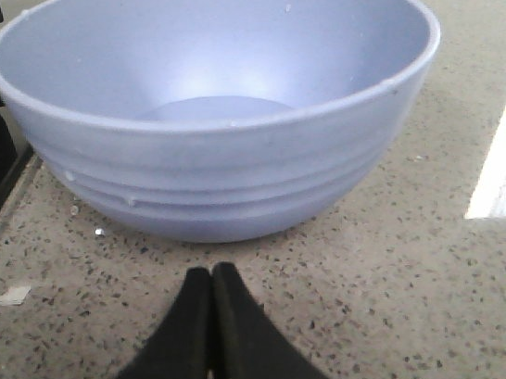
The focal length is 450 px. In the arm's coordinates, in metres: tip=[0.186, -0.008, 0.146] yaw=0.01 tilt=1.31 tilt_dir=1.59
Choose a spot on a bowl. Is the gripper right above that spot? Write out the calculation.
Bowl: at (210, 106)
Where the gripper would land: (222, 367)
Gap right in the picture ≈ 0.000 m
Gap up in the picture ≈ 0.137 m
Picture right, in the arm's axes = (cos(yaw), sin(yaw)) = (cos(0.01), sin(0.01)) = (1.000, 0.010)
Picture up, in the arm's axes = (-sin(yaw), cos(yaw)) = (-0.010, 1.000)
Move = gap right × picture right + gap up × picture up = 0.000 × (1.000, 0.010) + 0.137 × (-0.010, 1.000) = (-0.001, 0.137) m
Target = tip + move = (0.186, -0.008) + (-0.001, 0.137) = (0.185, 0.129) m
Distance to move = √((-0.001)² + 0.137²) = 0.137 m
Lined up (within 0.02 m)? 0.137 ≥ 0.02, so no
